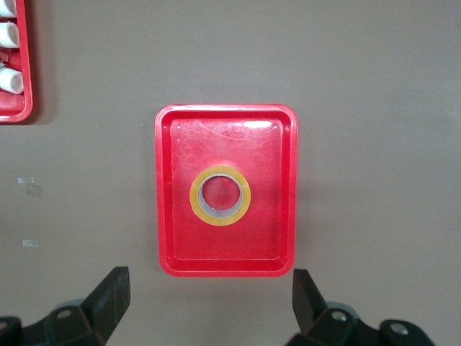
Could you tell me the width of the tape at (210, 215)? Around 11.0 centimetres across.
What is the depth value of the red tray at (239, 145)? It's roughly 54.7 centimetres from the lens.
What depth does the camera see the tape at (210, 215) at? The camera is 51.2 centimetres from the tape at (210, 215).
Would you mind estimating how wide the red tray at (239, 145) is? 26.2 centimetres wide.
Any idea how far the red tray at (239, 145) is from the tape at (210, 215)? approx 14.6 centimetres
